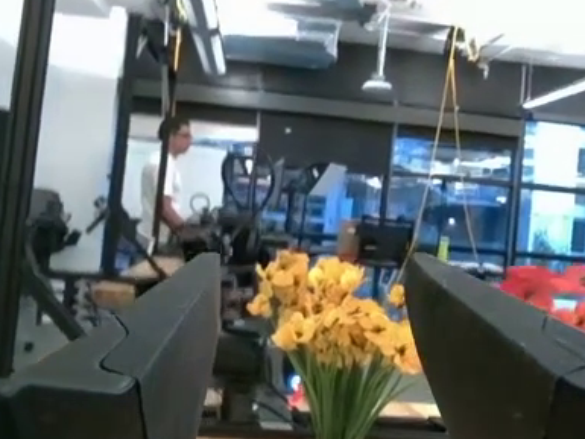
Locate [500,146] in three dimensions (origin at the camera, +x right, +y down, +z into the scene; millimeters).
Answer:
(2092, -740, 4995)

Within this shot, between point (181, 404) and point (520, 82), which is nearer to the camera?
point (181, 404)

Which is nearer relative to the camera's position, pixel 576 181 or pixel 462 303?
pixel 462 303

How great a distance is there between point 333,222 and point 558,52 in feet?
8.897

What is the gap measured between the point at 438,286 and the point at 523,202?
5.370m

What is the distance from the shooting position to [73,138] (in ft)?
13.353

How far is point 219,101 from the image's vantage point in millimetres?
4908

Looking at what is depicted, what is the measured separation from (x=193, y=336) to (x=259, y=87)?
5042 mm

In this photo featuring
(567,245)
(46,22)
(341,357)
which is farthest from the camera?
(567,245)

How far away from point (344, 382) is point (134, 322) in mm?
435

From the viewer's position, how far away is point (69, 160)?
4022 millimetres

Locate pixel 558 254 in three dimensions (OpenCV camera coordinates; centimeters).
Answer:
(261.0, 33.8, 493.5)

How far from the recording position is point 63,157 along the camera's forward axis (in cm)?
398.9

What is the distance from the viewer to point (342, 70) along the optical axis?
195.81 inches

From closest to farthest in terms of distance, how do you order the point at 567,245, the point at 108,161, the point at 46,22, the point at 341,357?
the point at 341,357
the point at 46,22
the point at 108,161
the point at 567,245

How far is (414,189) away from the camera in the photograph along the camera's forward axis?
16.360ft

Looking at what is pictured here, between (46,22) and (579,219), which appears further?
(579,219)

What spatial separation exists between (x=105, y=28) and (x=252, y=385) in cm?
447.0

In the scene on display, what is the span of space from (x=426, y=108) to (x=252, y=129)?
176.9 cm

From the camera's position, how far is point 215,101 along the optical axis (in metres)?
4.907

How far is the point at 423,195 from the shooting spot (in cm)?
498.8

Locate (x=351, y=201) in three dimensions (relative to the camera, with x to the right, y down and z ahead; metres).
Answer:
(0.576, -0.186, 4.886)

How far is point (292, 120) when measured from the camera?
4968 mm
